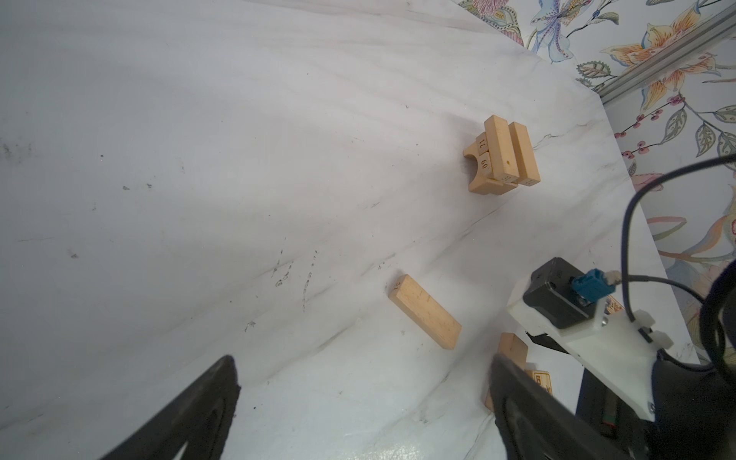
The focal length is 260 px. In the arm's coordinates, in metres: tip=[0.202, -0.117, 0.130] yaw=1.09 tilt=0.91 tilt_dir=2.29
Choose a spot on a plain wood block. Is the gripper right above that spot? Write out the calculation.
Plain wood block: at (504, 166)
Going straight down, the gripper lands at: (294, 350)
Offset right in the picture ≈ 0.204 m
Offset up in the picture ≈ 0.169 m
Picture right, in the arm's axes = (cos(yaw), sin(yaw)) = (cos(1.09), sin(1.09)) = (0.462, 0.887)
Picture up, in the arm's axes = (-sin(yaw), cos(yaw)) = (-0.887, 0.462)
Move = offset right · picture right + offset up · picture up = 0.204 · (0.462, 0.887) + 0.169 · (-0.887, 0.462) = (-0.056, 0.259) m
Target = tip + move = (0.202, -0.117) + (-0.056, 0.259) = (0.146, 0.142) m
Distance to move = √((-0.056)² + 0.259²) = 0.265 m
Lined up (within 0.02 m)? 0.265 ≥ 0.02, so no
